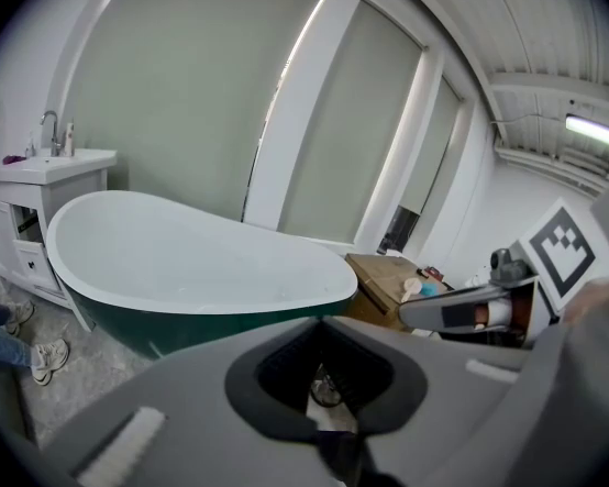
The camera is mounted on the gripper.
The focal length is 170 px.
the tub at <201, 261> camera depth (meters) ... 0.813
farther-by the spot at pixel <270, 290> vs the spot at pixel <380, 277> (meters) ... 0.142
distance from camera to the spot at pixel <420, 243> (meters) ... 1.722
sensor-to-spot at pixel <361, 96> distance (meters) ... 0.890
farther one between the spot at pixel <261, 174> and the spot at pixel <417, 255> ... spot at pixel <417, 255>
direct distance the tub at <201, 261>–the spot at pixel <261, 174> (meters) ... 0.576
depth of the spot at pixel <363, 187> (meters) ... 1.256
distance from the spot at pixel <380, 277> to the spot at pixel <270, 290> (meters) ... 0.662
